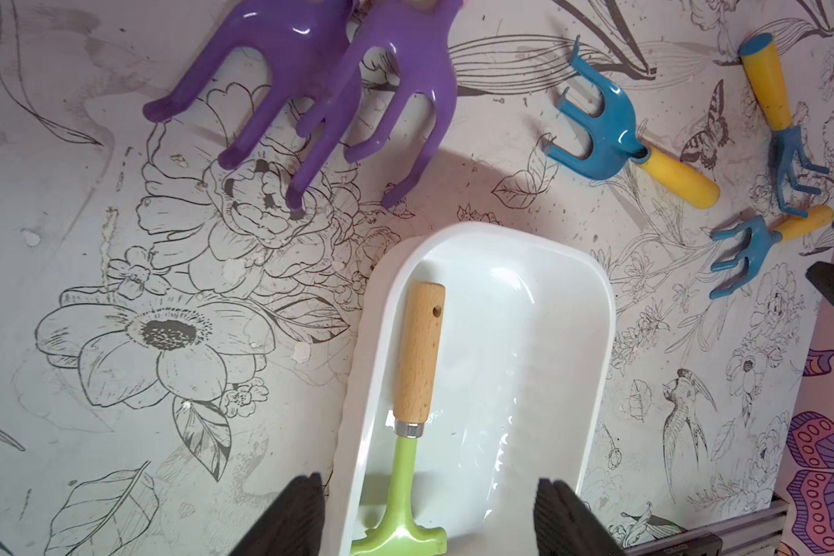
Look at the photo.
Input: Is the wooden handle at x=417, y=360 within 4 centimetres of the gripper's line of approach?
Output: No.
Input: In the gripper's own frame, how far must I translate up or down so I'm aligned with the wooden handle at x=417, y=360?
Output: 5.8 centimetres down.
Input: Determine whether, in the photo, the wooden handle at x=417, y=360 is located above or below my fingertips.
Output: Above.
